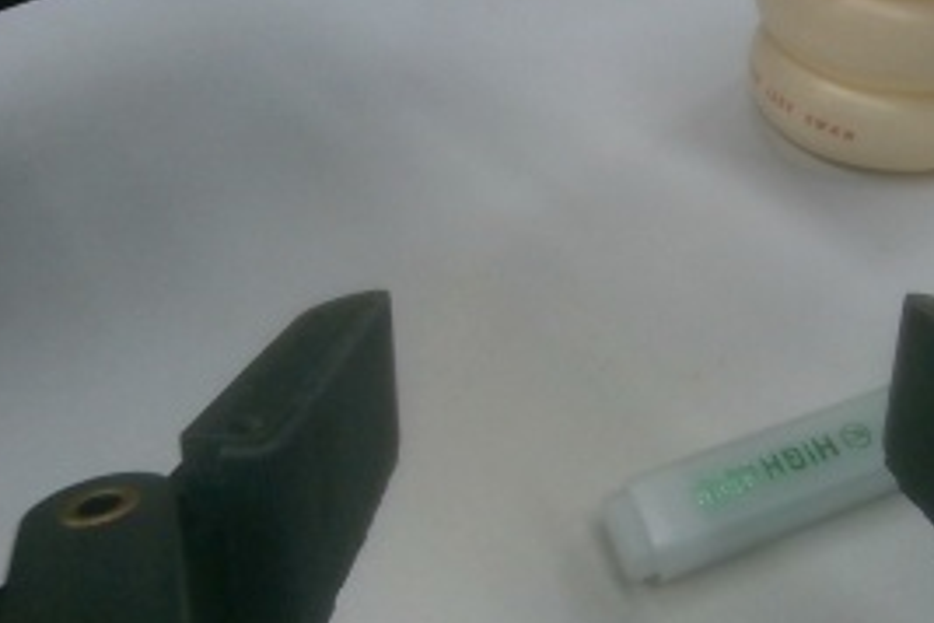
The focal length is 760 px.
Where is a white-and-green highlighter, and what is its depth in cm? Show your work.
Pixel: (750, 481)
Edges: (736, 440), (775, 538)
Span in pixels = √((775 - 736)² + (538 - 440)²) = 105 px
Actual span ≈ 2.4 cm
Depth = focal length · actual span / span in pixels = 760 · 2.4 / 105 = 17.4 cm
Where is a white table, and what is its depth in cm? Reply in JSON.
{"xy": [271, 92], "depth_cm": 33.9}
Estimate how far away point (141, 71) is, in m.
0.363
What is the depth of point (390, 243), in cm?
26.8
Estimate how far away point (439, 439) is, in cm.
21.3
